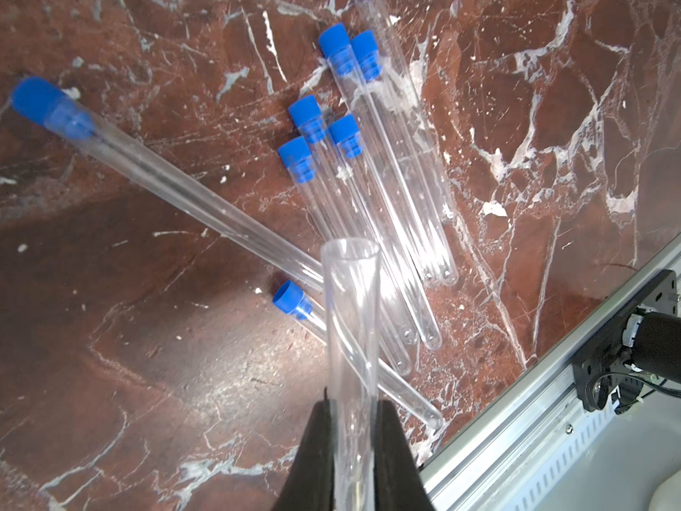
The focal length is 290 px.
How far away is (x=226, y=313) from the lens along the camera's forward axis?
0.160 meters

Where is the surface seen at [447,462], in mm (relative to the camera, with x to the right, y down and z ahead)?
(90, 162, 236)

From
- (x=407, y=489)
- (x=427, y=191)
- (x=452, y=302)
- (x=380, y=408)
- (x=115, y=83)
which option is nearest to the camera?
(x=407, y=489)

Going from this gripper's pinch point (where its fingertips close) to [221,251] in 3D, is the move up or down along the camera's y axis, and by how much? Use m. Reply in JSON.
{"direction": "up", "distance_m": 0.052}

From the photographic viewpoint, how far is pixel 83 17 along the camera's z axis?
12.7 cm

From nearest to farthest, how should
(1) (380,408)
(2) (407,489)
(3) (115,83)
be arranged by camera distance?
1. (2) (407,489)
2. (1) (380,408)
3. (3) (115,83)

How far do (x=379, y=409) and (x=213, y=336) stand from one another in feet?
0.354

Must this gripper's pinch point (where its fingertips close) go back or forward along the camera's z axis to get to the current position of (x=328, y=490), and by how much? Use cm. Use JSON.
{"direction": "back", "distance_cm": 3.2}

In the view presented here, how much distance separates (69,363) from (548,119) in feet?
1.164

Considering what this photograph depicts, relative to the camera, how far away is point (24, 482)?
0.137m

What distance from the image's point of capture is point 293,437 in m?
0.183

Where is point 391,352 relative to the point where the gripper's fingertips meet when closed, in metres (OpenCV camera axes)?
(0.031, 0.014, 0.105)

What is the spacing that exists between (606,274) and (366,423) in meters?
0.363

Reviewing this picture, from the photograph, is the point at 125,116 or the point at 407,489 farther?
the point at 125,116

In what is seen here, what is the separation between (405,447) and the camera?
2.84 inches

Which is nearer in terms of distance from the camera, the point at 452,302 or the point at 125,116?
the point at 125,116

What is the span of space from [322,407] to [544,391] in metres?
0.293

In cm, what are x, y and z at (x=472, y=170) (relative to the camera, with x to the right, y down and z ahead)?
(10.1, -6.0, 21.2)

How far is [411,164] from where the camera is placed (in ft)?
0.620

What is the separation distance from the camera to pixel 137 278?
144mm

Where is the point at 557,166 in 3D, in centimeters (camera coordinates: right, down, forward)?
(19.6, -7.5, 24.8)

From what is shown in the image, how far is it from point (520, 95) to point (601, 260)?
0.196 meters

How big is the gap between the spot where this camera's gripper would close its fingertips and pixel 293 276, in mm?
90

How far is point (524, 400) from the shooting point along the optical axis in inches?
10.45

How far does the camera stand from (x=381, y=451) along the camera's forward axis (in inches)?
2.80

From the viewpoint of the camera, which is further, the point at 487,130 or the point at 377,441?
the point at 487,130

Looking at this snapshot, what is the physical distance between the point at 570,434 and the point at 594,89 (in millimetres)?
329
